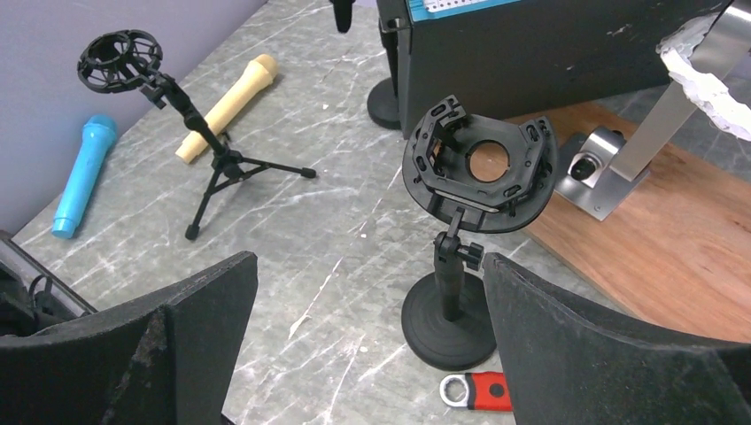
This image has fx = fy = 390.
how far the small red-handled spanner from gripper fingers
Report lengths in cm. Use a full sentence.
Right now, the small red-handled spanner is 29.3 cm from the gripper tips.
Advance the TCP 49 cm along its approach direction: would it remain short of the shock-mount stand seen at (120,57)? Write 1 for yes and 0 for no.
0
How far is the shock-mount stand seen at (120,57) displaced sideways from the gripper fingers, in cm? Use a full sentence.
For the fingers to line up with the shock-mount stand seen at (120,57), the hand should shift 29.1 cm to the left.
